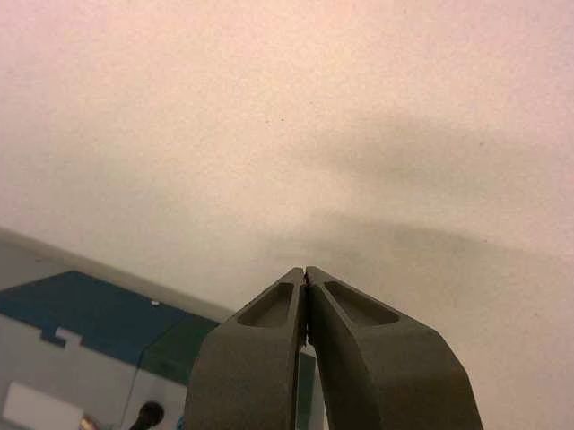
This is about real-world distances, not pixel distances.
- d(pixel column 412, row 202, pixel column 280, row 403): 22.6 cm.
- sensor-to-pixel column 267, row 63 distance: 28.0 cm.
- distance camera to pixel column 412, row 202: 27.1 cm.
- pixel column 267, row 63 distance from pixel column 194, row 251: 15.1 cm.
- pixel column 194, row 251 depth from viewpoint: 29.0 cm.
